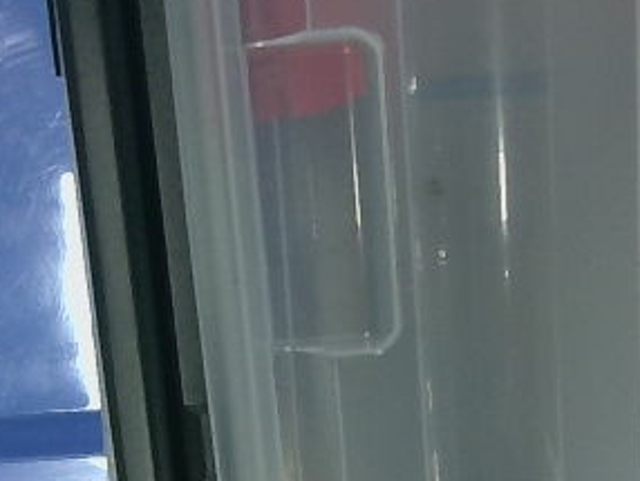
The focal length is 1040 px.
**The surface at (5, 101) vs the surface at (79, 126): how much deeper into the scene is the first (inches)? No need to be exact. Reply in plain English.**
Roughly 7 in.

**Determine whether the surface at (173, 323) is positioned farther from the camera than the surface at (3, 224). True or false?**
false

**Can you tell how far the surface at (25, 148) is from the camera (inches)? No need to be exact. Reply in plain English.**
About 17 in.

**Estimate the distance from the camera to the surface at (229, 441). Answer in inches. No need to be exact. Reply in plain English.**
Looks like 11 in.

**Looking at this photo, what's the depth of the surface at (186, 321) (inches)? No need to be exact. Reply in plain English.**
Somewhere near 11 in.

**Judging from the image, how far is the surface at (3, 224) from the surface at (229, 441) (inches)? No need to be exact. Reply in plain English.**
Best guess: 8 in.

